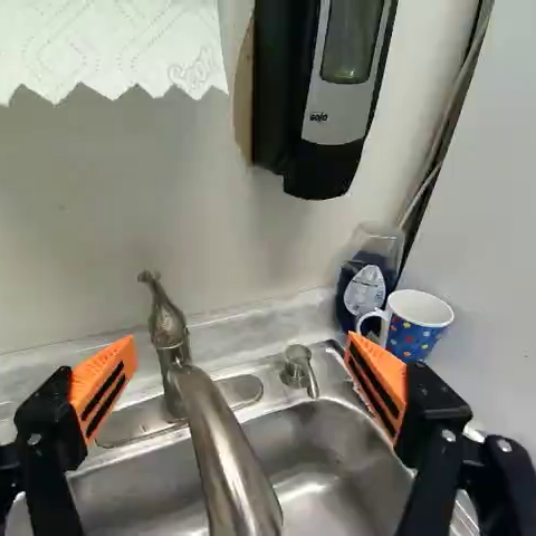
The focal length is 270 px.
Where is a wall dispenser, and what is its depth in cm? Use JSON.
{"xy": [321, 49], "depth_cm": 23.5}
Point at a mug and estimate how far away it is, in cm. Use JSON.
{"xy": [418, 317], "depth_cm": 40.5}
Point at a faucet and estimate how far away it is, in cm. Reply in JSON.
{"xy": [239, 494], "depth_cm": 17.7}
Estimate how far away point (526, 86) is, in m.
0.279
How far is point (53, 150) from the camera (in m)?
0.287
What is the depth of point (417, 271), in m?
0.455
